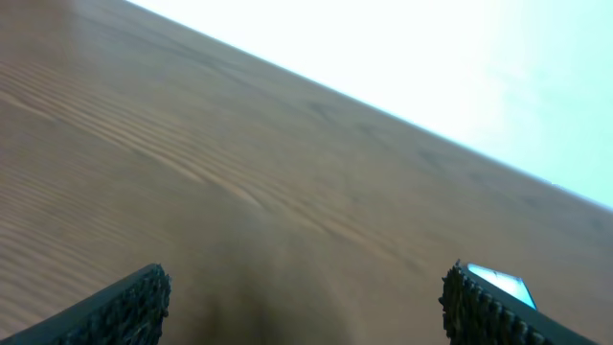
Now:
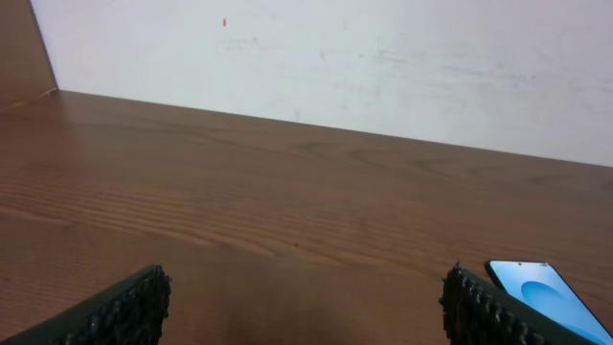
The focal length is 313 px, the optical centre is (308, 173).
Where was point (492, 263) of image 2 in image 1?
[470, 265]
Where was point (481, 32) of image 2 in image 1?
[527, 36]
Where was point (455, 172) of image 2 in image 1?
[456, 172]
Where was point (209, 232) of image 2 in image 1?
[199, 166]
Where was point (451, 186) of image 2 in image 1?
[449, 184]
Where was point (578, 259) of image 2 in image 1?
[548, 284]
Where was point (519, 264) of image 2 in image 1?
[494, 272]
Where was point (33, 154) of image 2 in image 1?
[26, 37]
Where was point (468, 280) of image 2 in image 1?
on the gripper
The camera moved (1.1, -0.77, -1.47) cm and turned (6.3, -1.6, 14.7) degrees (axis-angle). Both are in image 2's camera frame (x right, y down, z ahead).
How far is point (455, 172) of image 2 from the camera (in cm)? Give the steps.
Match in image 1: (456, 172)
Lens distortion: small
Corrected for the turn = (456, 172) rotated by (-6.3, 1.6, -14.7) degrees = (466, 167)
Shift in x = 466 - 455 = 11 px
Pixels from centre = 466 - 308 = 158 px
Depth = (focal length * move right - pixels from centre * move ahead) / shift = (313 * 1.1 - 158 * (-1.47)) / 11 = (344.3 - (-232.26)) / 11 = 576.56 / 11 = 52.4 cm
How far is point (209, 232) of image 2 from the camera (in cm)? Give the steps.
Match in image 1: (199, 166)
Lens distortion: small
Corrected for the turn = (199, 166) rotated by (-6.3, 1.6, -14.7) degrees = (214, 227)
Shift in x = 214 - 209 = 5 px, too small to triangulate
Depth by eye: about 33.7 cm
